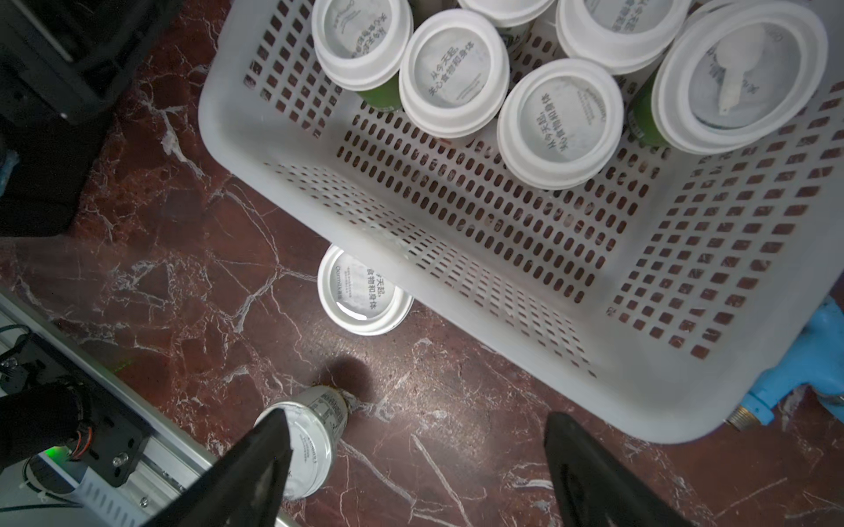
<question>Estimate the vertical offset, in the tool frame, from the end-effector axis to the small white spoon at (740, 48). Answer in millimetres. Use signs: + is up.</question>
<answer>112</answer>
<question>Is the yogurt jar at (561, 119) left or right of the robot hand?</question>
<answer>right</answer>
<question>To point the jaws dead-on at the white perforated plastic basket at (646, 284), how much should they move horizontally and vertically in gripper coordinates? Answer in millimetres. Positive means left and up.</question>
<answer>(-166, -23)</answer>
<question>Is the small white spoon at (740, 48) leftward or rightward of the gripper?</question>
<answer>right</answer>
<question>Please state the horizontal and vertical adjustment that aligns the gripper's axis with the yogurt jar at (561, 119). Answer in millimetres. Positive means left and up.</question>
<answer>(-91, 78)</answer>
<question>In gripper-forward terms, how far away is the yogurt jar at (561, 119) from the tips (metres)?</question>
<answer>0.143</answer>
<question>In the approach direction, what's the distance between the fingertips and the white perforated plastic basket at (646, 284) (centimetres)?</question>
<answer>12.3</answer>
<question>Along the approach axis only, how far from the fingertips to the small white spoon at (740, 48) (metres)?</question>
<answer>0.134</answer>
